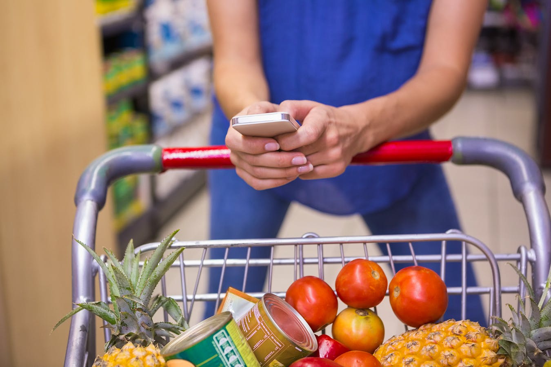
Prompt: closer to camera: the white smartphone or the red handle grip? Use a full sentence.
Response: Of the white smartphone and the red handle grip, the camera is closer to the white smartphone.

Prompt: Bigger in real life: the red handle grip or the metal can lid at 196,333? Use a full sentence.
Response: Size-wise, of the red handle grip and the metal can lid at 196,333, the bigger one is the red handle grip.

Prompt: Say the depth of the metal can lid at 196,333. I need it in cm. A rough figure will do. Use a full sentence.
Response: From the viewpoint of this photo, the metal can lid at 196,333 is 81 cm away.

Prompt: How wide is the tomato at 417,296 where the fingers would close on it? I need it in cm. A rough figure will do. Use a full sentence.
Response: The physical width of the tomato at 417,296 comes out to 6 cm.

